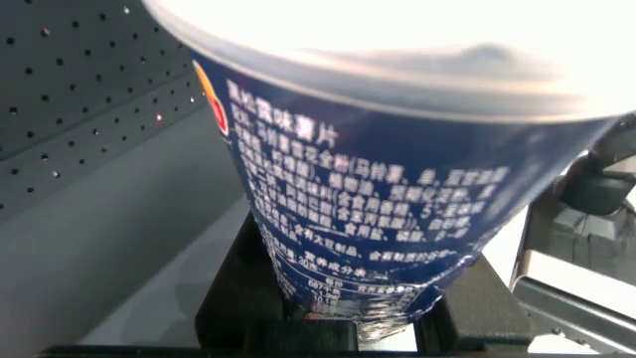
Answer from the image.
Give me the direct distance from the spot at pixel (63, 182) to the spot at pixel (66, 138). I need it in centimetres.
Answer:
4.7 centimeters
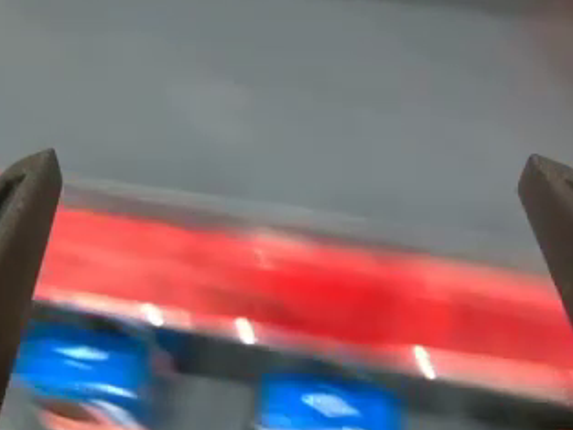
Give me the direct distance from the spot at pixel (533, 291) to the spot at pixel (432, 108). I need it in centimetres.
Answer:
8.6 centimeters
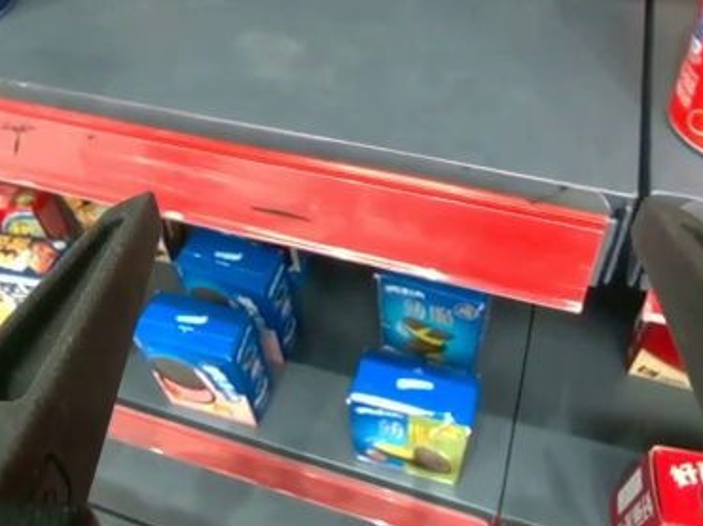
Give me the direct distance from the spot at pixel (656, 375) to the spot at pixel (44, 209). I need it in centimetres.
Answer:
68.8 centimeters
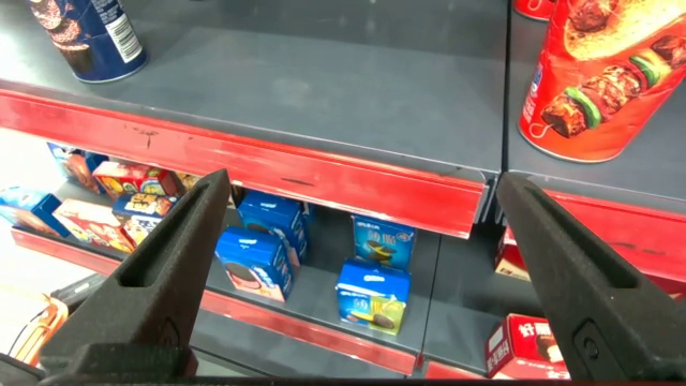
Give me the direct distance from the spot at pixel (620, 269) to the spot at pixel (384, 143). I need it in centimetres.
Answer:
18.7 centimeters
